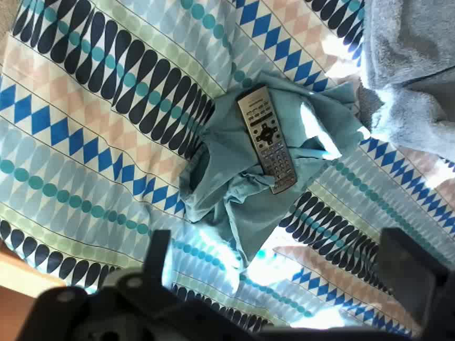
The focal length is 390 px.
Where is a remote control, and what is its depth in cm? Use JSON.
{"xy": [268, 139], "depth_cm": 62.3}
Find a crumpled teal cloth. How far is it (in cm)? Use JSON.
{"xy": [257, 215], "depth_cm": 67.1}
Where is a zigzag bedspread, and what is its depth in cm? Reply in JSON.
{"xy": [76, 152], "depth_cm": 50.9}
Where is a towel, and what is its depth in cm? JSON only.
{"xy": [449, 68], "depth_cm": 64.1}
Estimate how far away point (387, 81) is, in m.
0.62
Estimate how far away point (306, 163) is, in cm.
66.5
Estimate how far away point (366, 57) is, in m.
0.62
